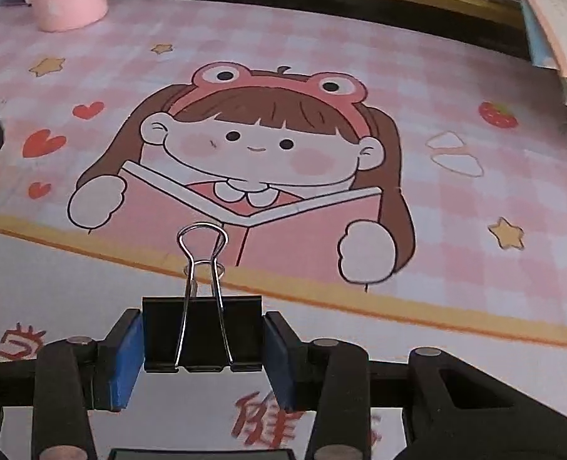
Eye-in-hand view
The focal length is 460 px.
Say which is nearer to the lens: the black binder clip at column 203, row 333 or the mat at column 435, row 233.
black binder clip

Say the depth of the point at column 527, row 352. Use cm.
21.8

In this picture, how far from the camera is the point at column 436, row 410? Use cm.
7.1

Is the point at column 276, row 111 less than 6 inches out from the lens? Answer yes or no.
No.

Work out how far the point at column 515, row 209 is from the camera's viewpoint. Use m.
0.289

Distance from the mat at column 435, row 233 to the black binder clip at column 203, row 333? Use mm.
185

